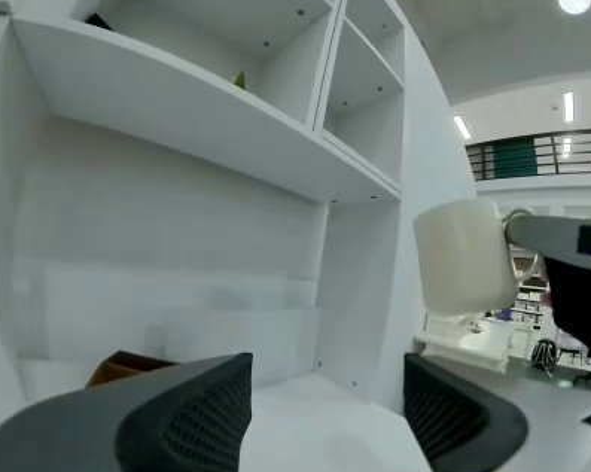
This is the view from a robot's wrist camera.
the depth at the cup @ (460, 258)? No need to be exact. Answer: 15 cm
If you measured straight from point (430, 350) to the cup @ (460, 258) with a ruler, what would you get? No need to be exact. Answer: 115 cm
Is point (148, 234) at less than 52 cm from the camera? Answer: yes
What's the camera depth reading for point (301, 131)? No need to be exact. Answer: 30 cm
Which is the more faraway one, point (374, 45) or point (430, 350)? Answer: point (430, 350)
